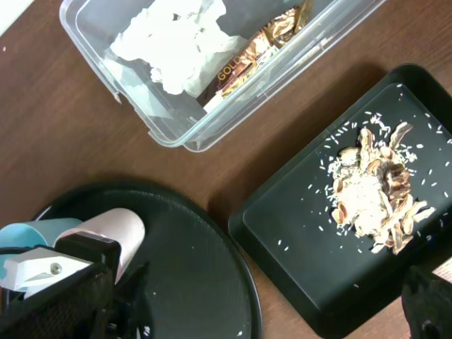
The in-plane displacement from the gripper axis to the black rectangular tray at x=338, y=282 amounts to 0.099 m to the right and 0.207 m down.
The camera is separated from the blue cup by 0.350 m.
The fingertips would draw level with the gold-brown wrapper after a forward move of 0.298 m.
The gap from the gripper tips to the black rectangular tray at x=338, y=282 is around 0.309 m.
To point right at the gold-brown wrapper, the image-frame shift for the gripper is up.
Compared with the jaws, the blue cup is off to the left.
